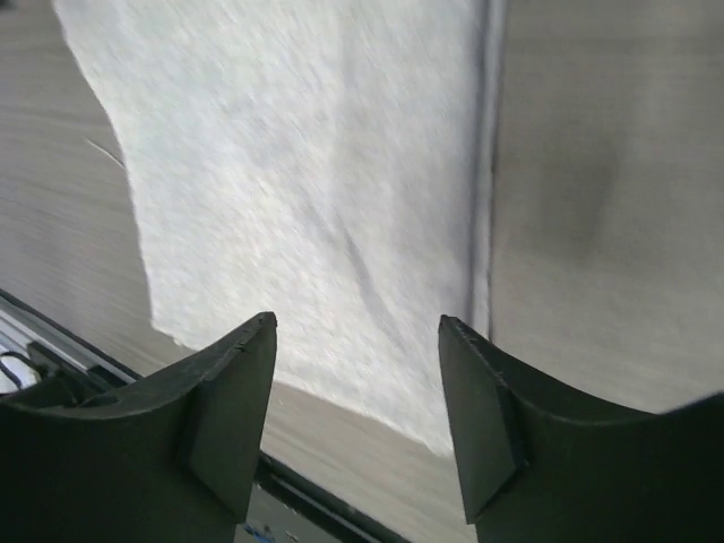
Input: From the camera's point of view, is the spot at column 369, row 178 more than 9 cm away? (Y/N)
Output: Y
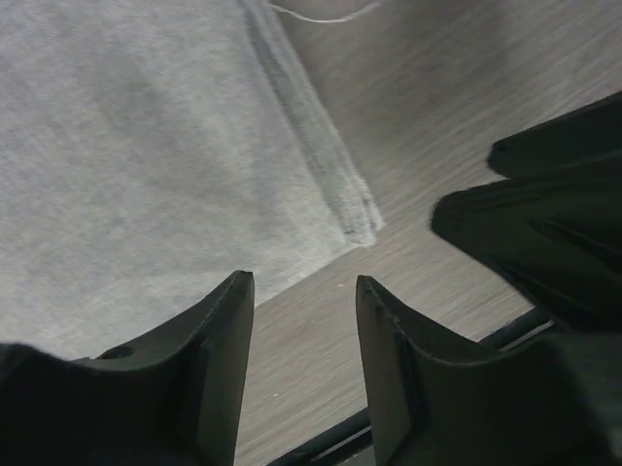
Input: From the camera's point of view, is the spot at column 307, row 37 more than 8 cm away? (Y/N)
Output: Y
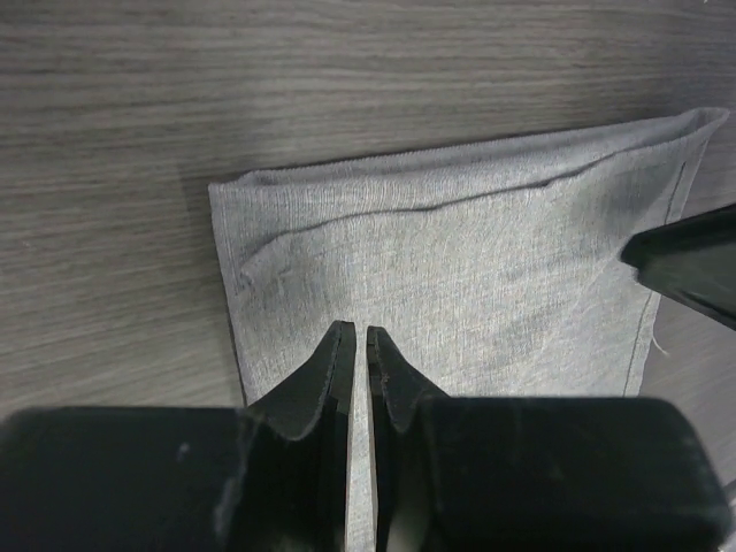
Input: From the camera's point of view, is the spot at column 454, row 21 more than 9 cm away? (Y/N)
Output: Y
